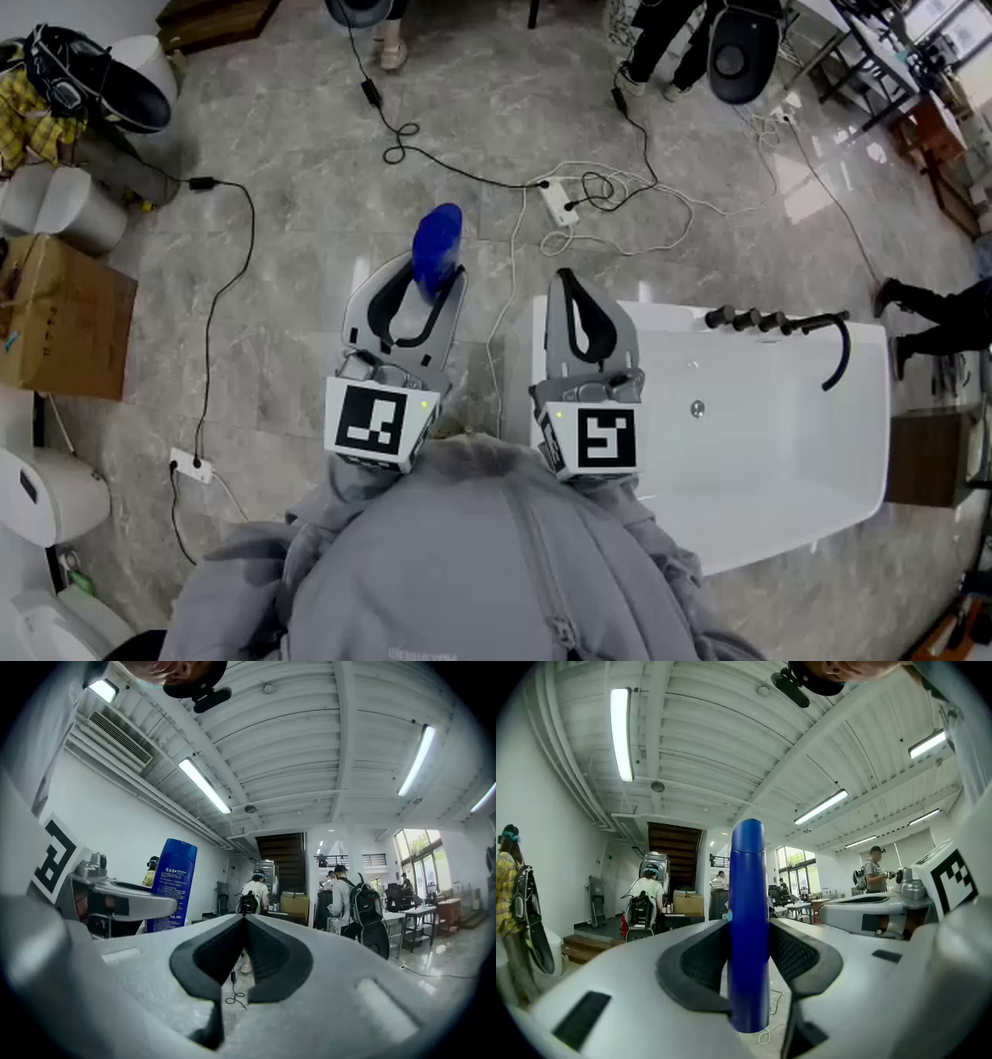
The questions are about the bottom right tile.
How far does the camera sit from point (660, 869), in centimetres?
Maybe 219.6 cm.
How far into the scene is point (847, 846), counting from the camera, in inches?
Point (847, 846) sits about 147.0 in away.
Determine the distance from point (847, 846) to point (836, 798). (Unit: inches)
It's about 122.6 in.
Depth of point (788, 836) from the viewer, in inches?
Roughly 147.0 in from the viewpoint.
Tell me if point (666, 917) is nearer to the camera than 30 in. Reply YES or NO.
NO.
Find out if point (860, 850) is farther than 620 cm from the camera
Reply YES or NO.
NO.
